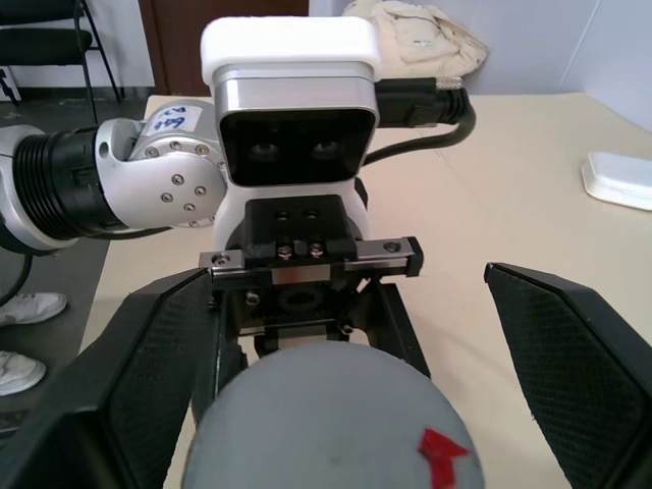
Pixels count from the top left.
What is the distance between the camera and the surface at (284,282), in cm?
approximately 13.2 centimeters

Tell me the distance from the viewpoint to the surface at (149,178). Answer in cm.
approximately 19.0 centimeters

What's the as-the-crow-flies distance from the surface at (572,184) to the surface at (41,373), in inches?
approximately 46.6 inches

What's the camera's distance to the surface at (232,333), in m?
approximately 0.139 meters

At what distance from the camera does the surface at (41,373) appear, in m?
approximately 0.992 meters

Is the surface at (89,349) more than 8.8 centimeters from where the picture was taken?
nope

